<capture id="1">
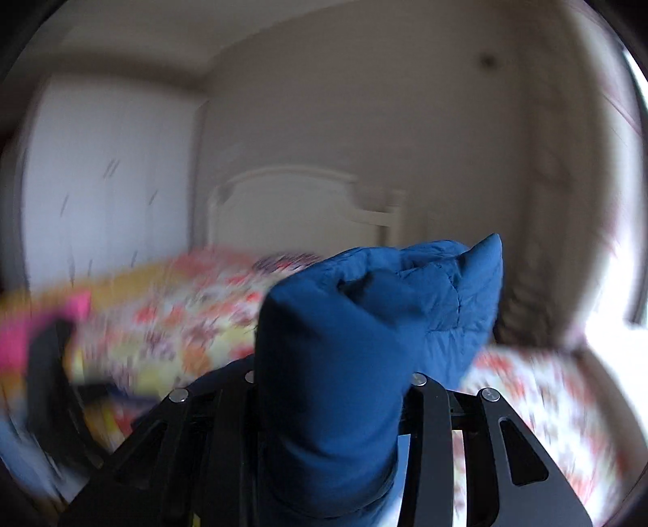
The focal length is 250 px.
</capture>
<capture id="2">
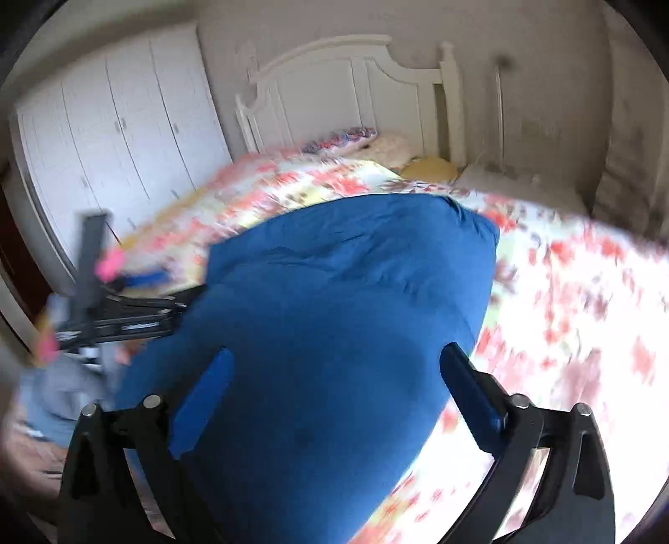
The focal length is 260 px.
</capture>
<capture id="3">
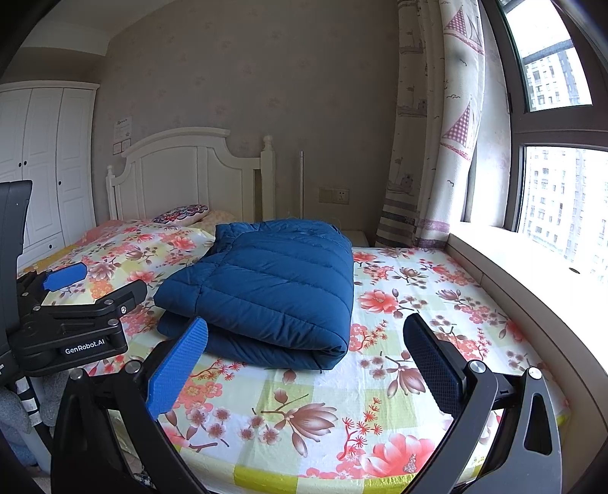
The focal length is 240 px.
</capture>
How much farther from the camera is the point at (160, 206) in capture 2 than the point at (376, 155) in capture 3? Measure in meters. 0.33 metres
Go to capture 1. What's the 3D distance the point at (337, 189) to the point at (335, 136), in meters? around 0.33 metres
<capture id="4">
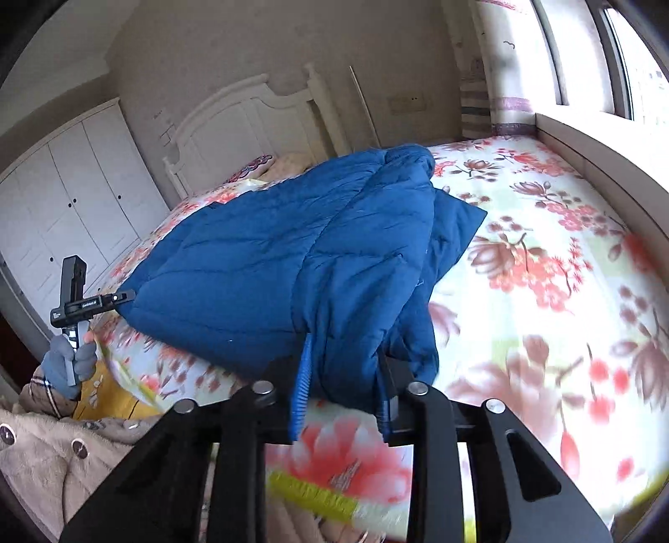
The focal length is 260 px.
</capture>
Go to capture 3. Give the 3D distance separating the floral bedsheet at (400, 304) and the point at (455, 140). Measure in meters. around 0.48 metres
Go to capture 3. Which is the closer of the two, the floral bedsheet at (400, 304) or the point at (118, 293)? the point at (118, 293)
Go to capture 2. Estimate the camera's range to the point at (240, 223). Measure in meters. around 0.48 metres
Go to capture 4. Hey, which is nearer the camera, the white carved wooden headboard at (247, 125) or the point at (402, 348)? the point at (402, 348)
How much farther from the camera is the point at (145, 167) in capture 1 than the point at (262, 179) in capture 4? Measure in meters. 0.35 metres
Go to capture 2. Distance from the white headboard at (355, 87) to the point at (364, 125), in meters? around 0.21 metres
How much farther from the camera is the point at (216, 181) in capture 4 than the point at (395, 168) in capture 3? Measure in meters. 0.65 metres
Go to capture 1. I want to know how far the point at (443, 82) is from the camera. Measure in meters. around 0.96 metres
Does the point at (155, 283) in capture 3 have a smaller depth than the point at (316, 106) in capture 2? yes
